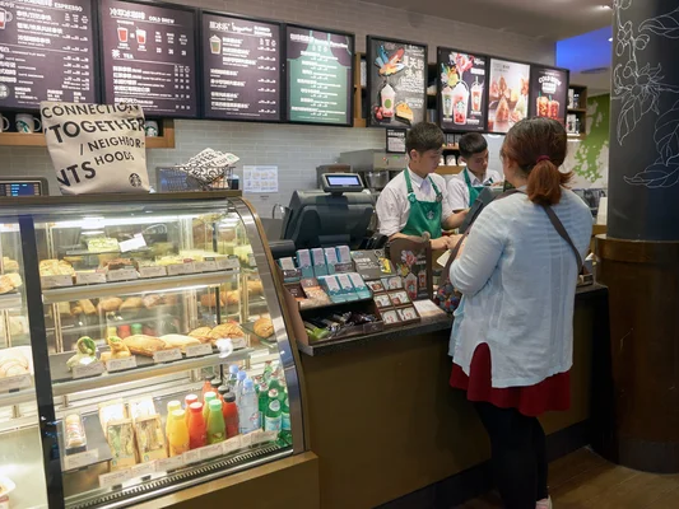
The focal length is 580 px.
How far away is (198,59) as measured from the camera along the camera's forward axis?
173 inches

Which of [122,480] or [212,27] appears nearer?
[122,480]

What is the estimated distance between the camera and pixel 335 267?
234cm

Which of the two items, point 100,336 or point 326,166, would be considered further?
point 326,166

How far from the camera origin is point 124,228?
7.37 feet

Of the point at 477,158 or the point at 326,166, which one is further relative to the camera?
the point at 326,166

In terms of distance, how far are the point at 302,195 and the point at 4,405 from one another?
128 cm

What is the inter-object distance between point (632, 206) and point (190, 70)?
322 cm

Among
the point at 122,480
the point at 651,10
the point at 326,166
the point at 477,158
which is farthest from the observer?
the point at 326,166

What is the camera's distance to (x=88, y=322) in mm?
2131

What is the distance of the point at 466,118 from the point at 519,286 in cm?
416

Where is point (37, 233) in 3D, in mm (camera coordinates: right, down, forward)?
(-1060, -74, 2002)

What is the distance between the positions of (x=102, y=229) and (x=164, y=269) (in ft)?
1.13

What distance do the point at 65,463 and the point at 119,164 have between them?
0.99 metres

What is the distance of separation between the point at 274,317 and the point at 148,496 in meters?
0.69

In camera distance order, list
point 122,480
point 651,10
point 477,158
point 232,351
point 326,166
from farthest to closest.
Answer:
point 326,166 > point 477,158 > point 651,10 > point 232,351 > point 122,480

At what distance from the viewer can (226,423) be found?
2.07 metres

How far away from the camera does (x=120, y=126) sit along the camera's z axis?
2032mm

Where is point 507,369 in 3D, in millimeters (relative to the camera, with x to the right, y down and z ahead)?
(621, 426, 2136)

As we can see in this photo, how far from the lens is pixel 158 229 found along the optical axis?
2316 millimetres

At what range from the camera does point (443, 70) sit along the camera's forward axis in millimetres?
5651

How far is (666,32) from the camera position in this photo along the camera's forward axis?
275cm

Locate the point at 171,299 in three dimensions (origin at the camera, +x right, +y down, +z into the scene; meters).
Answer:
(-0.68, 0.18, 2.31)
